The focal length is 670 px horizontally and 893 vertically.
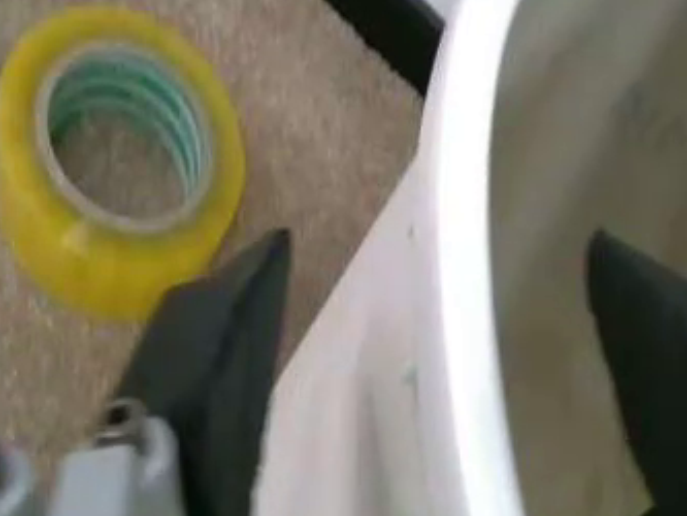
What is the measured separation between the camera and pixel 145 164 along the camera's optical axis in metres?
0.412

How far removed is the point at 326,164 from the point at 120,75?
14.2cm

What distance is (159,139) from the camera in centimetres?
41.8

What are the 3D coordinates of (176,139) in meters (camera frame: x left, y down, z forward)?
(0.099, -0.053, 0.412)

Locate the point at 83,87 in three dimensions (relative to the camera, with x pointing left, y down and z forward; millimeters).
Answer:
(145, -71, 387)

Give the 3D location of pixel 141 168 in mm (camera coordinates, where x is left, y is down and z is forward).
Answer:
(120, -40, 410)

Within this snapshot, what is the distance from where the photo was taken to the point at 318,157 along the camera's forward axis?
0.470 m

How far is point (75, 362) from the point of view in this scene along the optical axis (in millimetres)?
353

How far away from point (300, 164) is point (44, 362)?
0.188 metres

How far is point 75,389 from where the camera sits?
0.348 meters

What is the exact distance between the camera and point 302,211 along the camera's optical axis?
1.466 ft

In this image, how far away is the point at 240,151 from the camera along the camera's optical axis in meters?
0.394

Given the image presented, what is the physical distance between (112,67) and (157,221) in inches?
3.11

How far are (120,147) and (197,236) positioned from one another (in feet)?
0.253

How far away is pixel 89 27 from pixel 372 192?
0.197 meters

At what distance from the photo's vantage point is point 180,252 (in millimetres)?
361

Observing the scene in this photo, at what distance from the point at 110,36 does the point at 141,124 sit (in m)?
0.046

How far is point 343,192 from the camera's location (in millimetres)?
467
